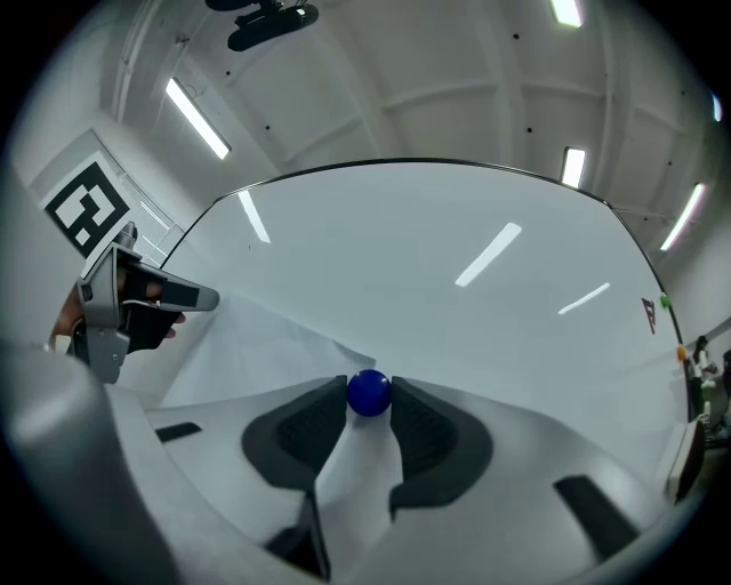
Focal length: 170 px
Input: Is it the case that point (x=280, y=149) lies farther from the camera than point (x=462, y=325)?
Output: yes
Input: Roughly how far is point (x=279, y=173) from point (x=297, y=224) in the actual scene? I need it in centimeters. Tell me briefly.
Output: About 311.9 cm, straight-line.
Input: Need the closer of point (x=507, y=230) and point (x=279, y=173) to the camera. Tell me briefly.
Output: point (x=507, y=230)
